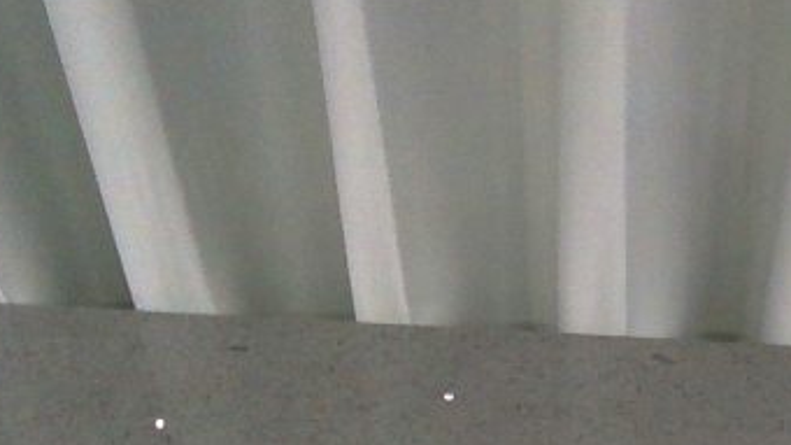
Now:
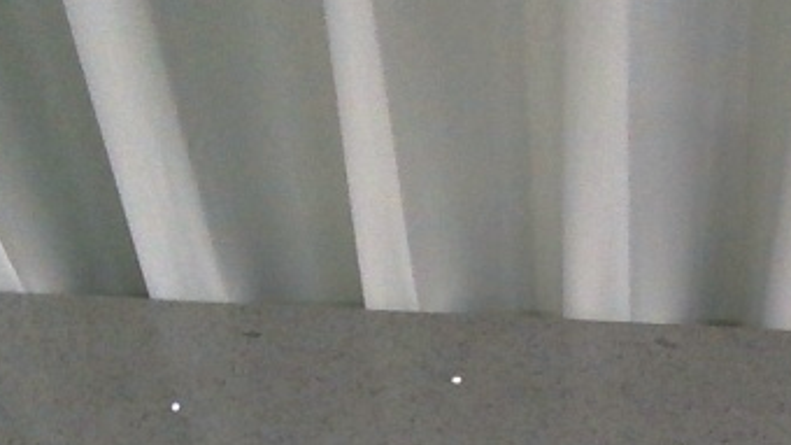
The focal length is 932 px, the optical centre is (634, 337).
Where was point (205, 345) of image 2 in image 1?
[191, 359]
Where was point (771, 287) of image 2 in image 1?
[770, 302]
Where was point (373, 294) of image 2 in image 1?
[364, 306]
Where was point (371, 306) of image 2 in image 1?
[361, 319]
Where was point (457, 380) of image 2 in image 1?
[449, 397]
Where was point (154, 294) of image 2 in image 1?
[140, 305]
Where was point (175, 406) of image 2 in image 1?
[159, 423]
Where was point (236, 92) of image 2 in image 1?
[223, 100]
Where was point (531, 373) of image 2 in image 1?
[525, 390]
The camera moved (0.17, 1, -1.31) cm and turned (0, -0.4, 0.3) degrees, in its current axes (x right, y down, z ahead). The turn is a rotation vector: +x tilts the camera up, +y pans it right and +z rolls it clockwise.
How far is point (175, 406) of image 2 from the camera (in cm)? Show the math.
In image 1: (159, 423)
Lens distortion: small
Without the rotation = (159, 423) rotated by (0, 0.4, -0.3) degrees = (168, 425)
Parallax in y = 425 - 406 = 19 px
Pixels from centre = 425 - 337 = 88 px
Depth = (focal length · move down - pixels from centre · move ahead) / parallax = (932 · 1 - 88 · (-1.31)) / 19 = (932 - (-115.28)) / 19 = 1047.28 / 19 = 55.1 cm
